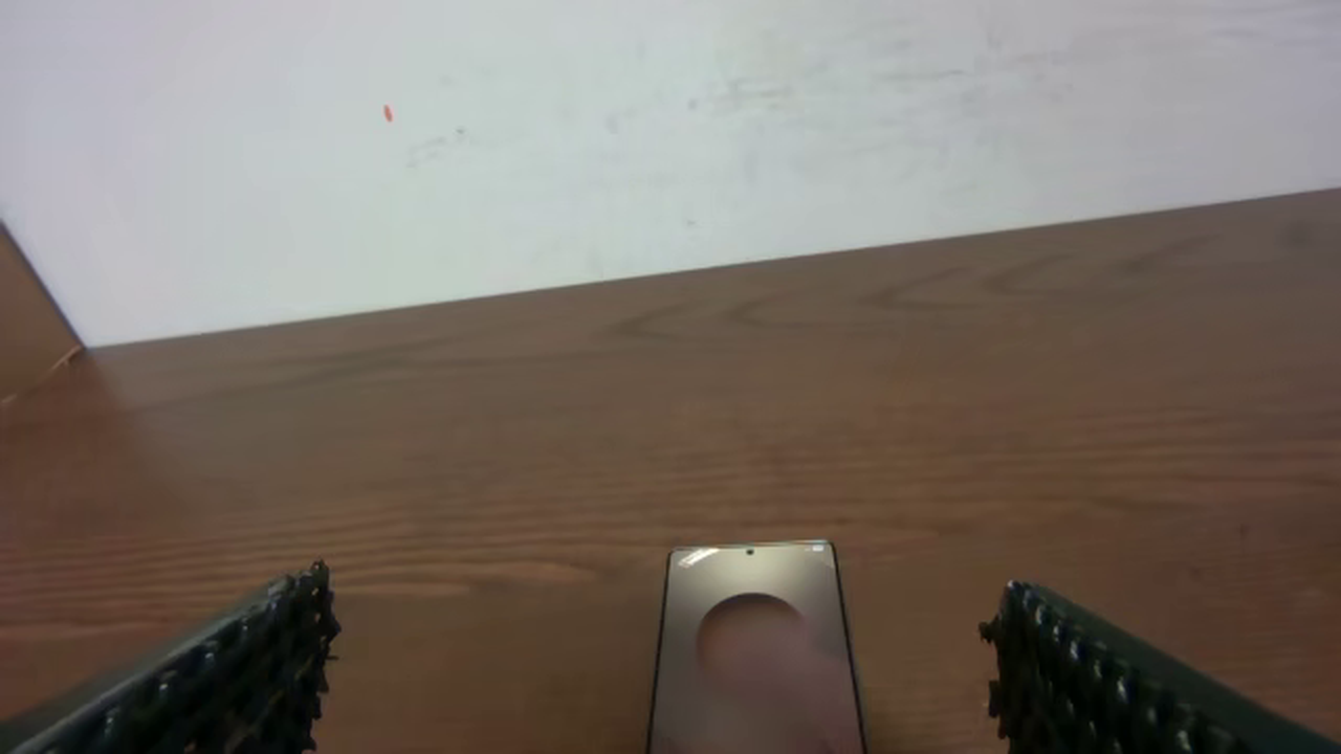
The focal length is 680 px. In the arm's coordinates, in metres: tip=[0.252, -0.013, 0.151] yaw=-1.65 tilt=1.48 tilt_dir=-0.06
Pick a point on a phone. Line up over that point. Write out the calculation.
Phone: at (757, 694)
Going straight down, the gripper lands: below the image
Error right in the image ≈ 0.012 m
Error up in the image ≈ 0.096 m
Image right, in the arm's axes = (cos(yaw), sin(yaw)) = (cos(-1.65), sin(-1.65)) = (-0.079, -0.997)
Image up, in the arm's axes = (-sin(yaw), cos(yaw)) = (0.997, -0.079)
Move = error right × image right + error up × image up = 0.012 × (-0.079, -0.997) + 0.096 × (0.997, -0.079) = (0.095, -0.020) m
Target = tip + move = (0.252, -0.013) + (0.095, -0.020) = (0.347, -0.033) m
Distance to move = √(0.095² + (-0.020)²) = 0.097 m
Lined up before the move (within 0.02 m)? 0.097 ≥ 0.02, so no
